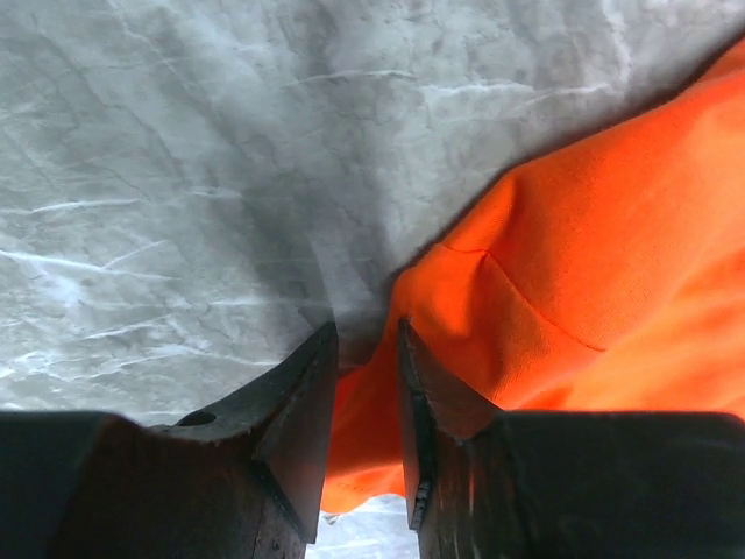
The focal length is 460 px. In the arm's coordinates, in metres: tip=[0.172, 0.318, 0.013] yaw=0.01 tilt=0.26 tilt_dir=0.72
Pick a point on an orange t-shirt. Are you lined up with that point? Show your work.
Orange t-shirt: at (586, 290)
Spot straight below the gripper: (364, 327)
Offset right in the picture ≈ 0.047 m
Offset up in the picture ≈ 0.040 m
Picture right, in the arm's axes = (cos(yaw), sin(yaw)) = (cos(0.01), sin(0.01)) = (1.000, 0.010)
Picture up, in the arm's axes = (-sin(yaw), cos(yaw)) = (-0.010, 1.000)
Move = offset right · picture right + offset up · picture up = 0.047 · (1.000, 0.010) + 0.040 · (-0.010, 1.000) = (0.047, 0.040) m
Goal = tip + move = (0.172, 0.318) + (0.047, 0.040) = (0.219, 0.358) m
Length of the move = √(0.047² + 0.040²) = 0.062 m
Lined up (within 0.02 m)? 0.062 ≥ 0.02, so no
